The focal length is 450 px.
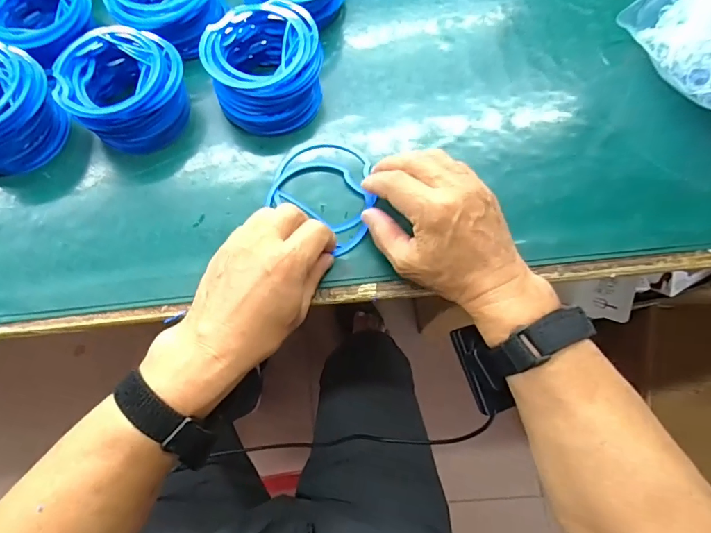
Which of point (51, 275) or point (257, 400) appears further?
point (257, 400)

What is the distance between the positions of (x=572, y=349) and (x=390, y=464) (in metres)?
0.31

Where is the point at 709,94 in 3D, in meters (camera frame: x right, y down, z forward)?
(0.301, -0.148, 0.415)

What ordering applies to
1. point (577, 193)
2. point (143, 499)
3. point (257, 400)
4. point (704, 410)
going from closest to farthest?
point (143, 499) < point (577, 193) < point (704, 410) < point (257, 400)

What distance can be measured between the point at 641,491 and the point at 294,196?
318 millimetres

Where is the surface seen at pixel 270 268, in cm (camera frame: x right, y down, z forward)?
(-5.9, 0.1, 30.0)

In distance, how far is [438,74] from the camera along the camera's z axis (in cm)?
44.7

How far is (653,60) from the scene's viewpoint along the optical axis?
0.44 meters

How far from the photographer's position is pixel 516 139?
428mm

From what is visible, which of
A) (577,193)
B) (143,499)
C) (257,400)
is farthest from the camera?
(257,400)

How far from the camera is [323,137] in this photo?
0.43 meters

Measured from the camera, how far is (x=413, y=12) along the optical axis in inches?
18.91

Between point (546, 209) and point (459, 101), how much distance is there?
0.423 ft

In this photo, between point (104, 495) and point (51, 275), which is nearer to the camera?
point (104, 495)

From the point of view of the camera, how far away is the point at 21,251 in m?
0.37

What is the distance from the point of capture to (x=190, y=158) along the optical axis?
412 millimetres

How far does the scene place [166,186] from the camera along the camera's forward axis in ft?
1.31

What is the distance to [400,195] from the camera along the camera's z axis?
1.089 feet

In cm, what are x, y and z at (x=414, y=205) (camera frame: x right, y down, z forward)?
(4.1, -4.4, 32.5)

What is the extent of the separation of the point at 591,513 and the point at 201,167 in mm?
395

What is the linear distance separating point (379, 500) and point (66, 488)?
35.4cm

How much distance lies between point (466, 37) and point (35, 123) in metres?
0.43
